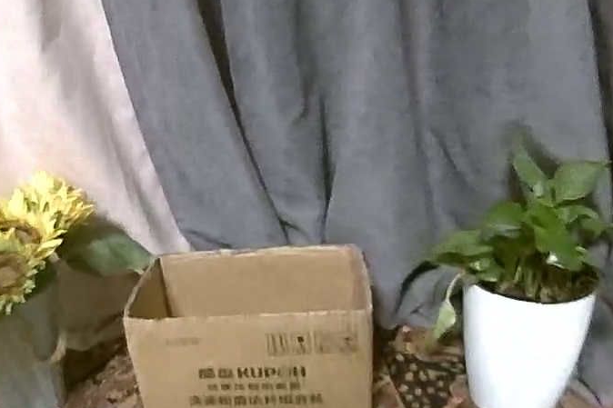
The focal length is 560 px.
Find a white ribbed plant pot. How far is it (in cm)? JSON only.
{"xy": [523, 349], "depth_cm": 50.6}
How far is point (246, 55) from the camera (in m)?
0.536
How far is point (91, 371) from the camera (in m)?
0.672
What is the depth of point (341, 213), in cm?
60.6
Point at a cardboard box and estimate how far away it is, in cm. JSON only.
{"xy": [260, 341], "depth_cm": 50.0}
